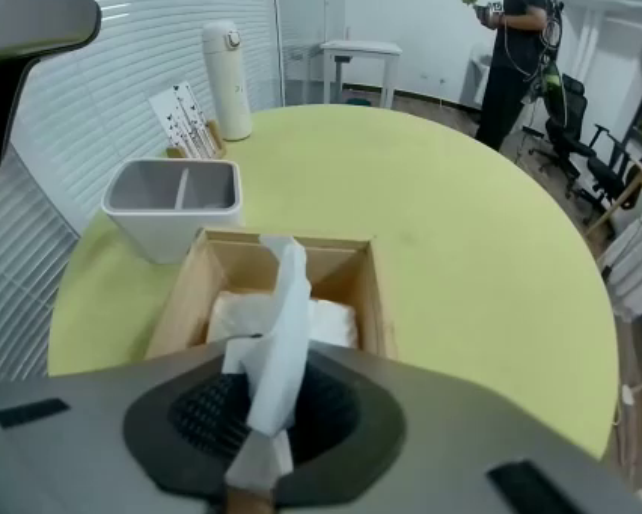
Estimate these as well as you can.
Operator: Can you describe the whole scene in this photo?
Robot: A robot gripper is holding a white tissue above an open box on a round yellow-green table. A two-compartment container, a tall bottle and a printed card stand toward the left side, near window blinds. In the background, a person stands near some black office chairs and a small white table.
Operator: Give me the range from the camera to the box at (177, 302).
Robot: 10.8 cm.
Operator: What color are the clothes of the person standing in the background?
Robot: The person is wearing black clothes.
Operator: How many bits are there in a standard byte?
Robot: Eight bits
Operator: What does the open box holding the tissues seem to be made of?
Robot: Light-colored wood
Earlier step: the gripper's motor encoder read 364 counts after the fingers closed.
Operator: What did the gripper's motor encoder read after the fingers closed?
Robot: 364 counts
